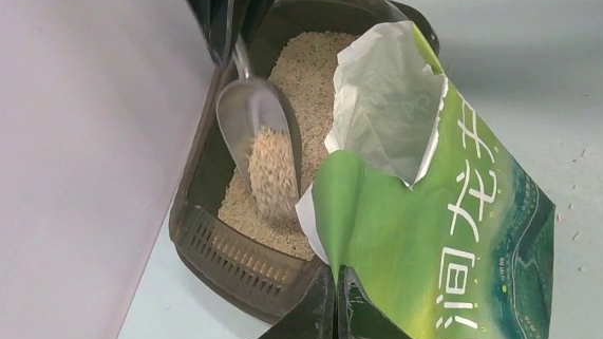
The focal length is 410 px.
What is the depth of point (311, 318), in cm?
9.3
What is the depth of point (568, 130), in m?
0.383
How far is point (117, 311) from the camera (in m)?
0.626
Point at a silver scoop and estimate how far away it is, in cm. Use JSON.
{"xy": [251, 105], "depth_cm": 40.3}
